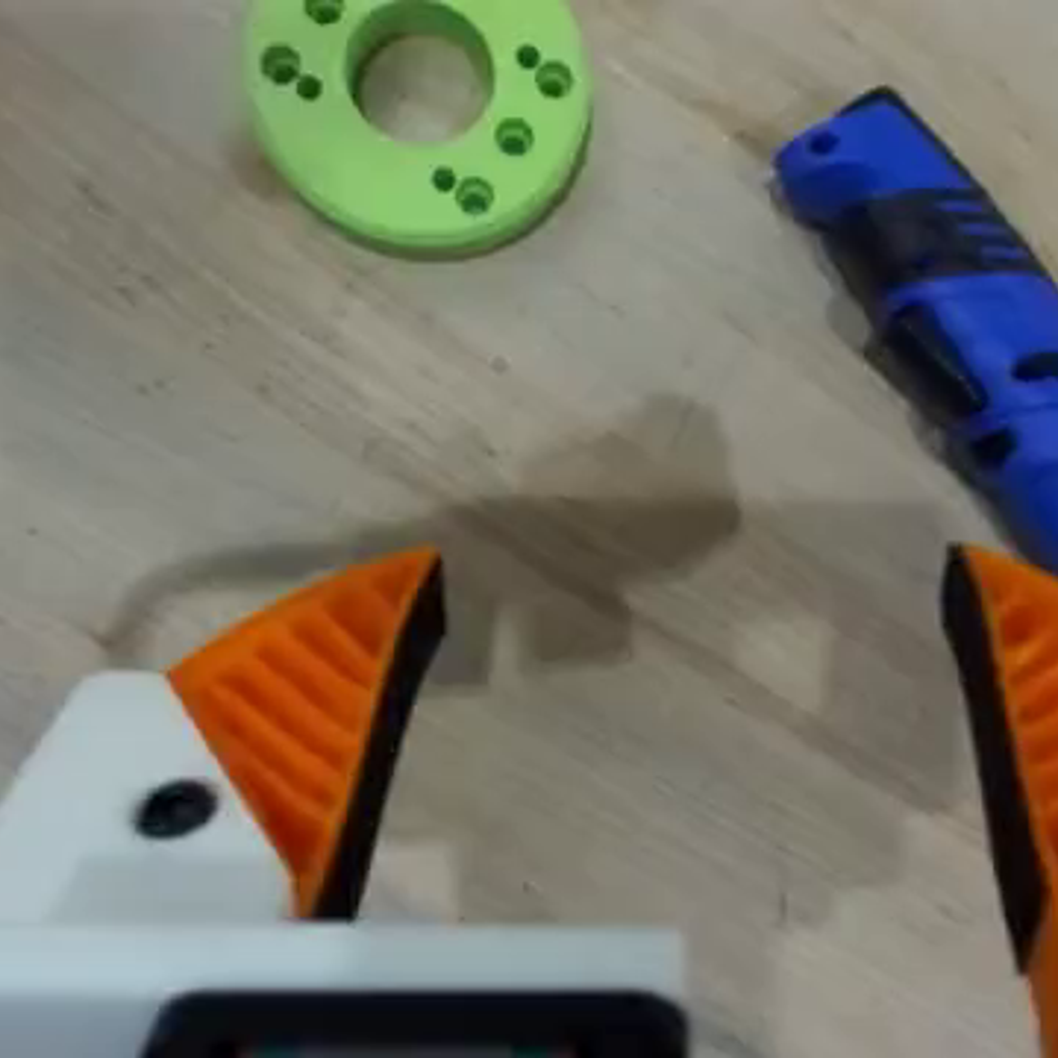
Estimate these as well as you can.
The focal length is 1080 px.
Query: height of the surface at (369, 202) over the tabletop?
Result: about 20mm
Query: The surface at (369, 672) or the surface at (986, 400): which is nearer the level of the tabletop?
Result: the surface at (986, 400)
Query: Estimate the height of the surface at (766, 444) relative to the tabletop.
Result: about 0mm
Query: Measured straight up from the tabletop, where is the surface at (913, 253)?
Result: about 35mm
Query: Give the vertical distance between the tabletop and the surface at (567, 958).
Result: about 214mm
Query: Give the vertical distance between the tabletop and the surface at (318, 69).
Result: about 21mm
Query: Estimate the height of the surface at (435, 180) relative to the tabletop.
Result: about 17mm
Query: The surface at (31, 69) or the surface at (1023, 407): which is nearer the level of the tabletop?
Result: the surface at (31, 69)
